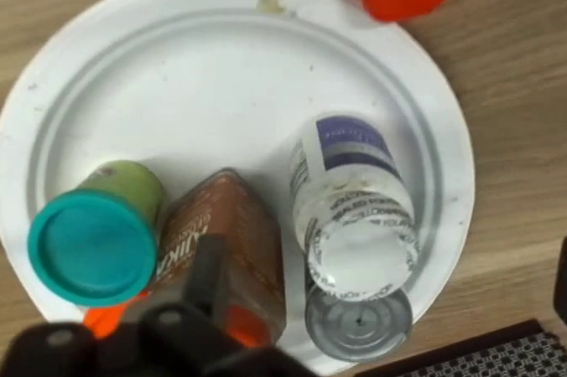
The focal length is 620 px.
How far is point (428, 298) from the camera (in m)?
0.31
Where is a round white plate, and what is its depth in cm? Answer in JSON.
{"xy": [180, 81], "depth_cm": 27.1}
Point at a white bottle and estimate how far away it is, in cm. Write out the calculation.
Position in the image: (352, 207)
Endpoints: (293, 216), (409, 197)
Size in the image = sqrt((409 - 293)^2 + (216 - 197)^2) = 118 px
Real size: about 4.4 cm
Depth = focal length * real size / size in the image = 620 * 4.4 / 118 = 23.1 cm
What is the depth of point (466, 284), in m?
0.33
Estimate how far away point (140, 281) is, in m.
0.25
